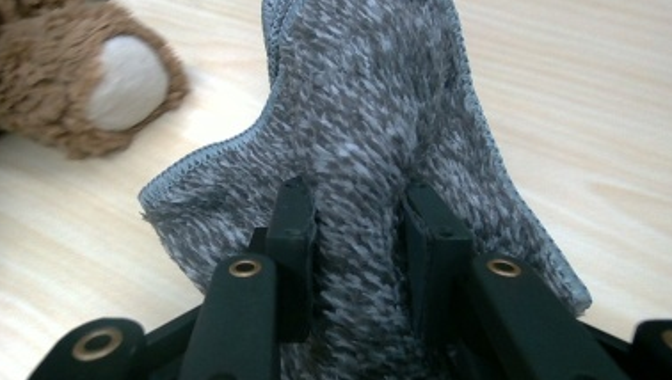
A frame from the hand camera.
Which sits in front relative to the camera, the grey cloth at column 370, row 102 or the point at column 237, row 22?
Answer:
The grey cloth at column 370, row 102.
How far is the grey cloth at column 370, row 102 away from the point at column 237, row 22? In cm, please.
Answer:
21.3 cm.
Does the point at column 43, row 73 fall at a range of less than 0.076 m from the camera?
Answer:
No.
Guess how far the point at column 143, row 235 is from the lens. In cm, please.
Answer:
19.0 cm.
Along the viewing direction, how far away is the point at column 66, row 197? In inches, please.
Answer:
7.8 in.
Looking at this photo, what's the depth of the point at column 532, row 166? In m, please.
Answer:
0.215 m.
